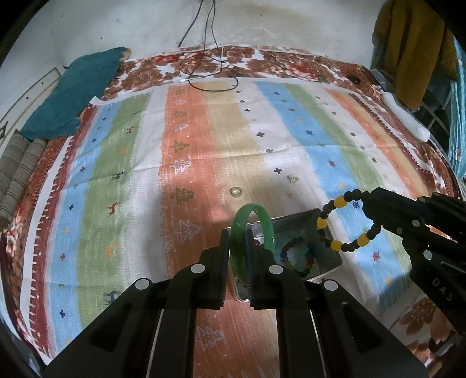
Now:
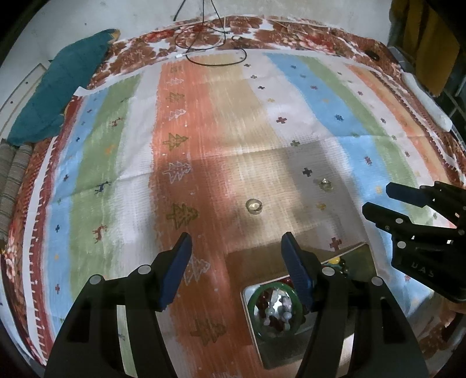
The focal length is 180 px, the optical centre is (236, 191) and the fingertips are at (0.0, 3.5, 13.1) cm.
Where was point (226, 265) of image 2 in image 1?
[213, 230]
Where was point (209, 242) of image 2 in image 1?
[201, 213]
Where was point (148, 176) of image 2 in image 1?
[157, 168]
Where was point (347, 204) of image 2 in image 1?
[311, 194]
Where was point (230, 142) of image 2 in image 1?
[221, 148]
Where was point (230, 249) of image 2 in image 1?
[217, 219]
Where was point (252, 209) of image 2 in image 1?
[234, 194]
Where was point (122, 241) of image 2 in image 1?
[133, 214]
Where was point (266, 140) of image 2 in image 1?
[247, 148]
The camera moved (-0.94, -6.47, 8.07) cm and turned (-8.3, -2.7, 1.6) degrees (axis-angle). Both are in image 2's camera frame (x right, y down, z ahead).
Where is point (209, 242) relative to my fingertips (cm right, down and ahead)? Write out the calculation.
Match in image 1: (201, 213)
Lens distortion: small
Without the rotation = (201, 213) rotated by (8.3, 2.7, -1.6) degrees = (210, 188)
Shift in y = 188 - 242 = -54 px
Pixels from centre = 188 - 191 = -3 px
Depth = (focal length * move down - pixels from centre * move ahead) / shift = (180 * (-6.47) - (-3) * 8.07) / (-54) = (-1164.6 - (-24.21)) / (-54) = -1140.39 / (-54) = 21.1 cm
Right of the camera ≈ -3.2 cm
Down from the camera ≈ 6.2 cm
Offset = (right, down, depth) - fingertips = (-3.2, 6.2, 21.1) - (0.0, 3.5, 13.1) = (-3.2, 2.7, 8.0) cm
Would the fingertips close on that exact spot? no
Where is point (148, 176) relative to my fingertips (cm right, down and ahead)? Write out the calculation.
Match in image 1: (157, 168)
Lens distortion: small
Without the rotation = (157, 168) rotated by (8.3, 2.7, -1.6) degrees = (164, 144)
Shift in y = 144 - 176 = -32 px
Pixels from centre = 144 - 191 = -47 px
Depth = (focal length * move down - pixels from centre * move ahead) / shift = (180 * (-6.47) - (-47) * 8.07) / (-32) = (-1164.6 - (-379.29)) / (-32) = -785.31 / (-32) = 24.5 cm
Right of the camera ≈ -13.2 cm
Down from the camera ≈ -2.4 cm
Offset = (right, down, depth) - fingertips = (-13.2, -2.4, 24.5) - (0.0, 3.5, 13.1) = (-13.2, -5.9, 11.4) cm
Would the fingertips close on that exact spot? no
